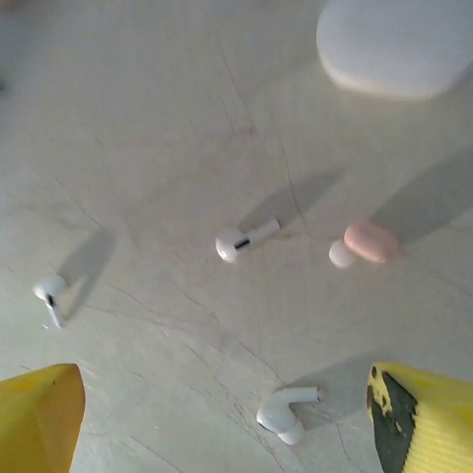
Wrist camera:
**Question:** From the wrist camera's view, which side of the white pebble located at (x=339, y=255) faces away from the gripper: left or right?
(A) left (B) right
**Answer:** (B) right

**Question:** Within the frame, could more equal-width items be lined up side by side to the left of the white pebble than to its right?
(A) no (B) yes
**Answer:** (B) yes

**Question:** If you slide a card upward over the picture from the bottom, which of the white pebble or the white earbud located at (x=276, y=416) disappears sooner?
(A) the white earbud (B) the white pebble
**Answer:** (A) the white earbud

